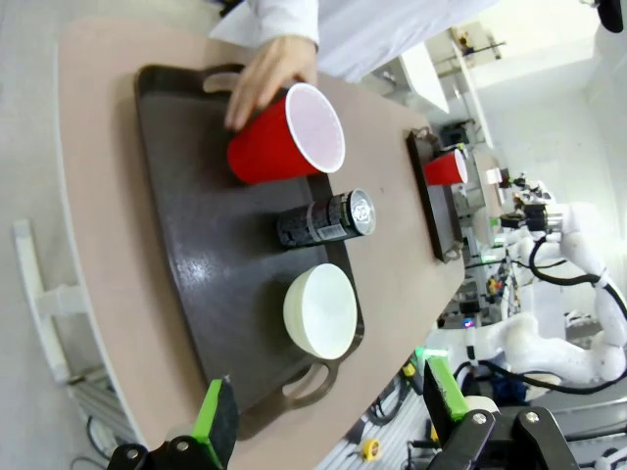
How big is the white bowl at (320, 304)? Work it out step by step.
Physical size: about 10.4 cm
Edge pixels: (319, 264), (319, 356)
Size in the image = 356 - 264 = 92 px
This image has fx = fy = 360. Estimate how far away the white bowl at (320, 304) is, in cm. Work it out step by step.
Distance = focal length * physical size / size in the image = 360 * 10.4 / 92 = 40.7 cm
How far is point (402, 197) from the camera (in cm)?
82.6
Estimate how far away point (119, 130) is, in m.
0.287
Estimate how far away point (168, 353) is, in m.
0.295
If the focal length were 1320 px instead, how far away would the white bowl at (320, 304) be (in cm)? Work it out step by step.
Distance = focal length * physical size / size in the image = 1320 * 10.4 / 92 = 149.2 cm
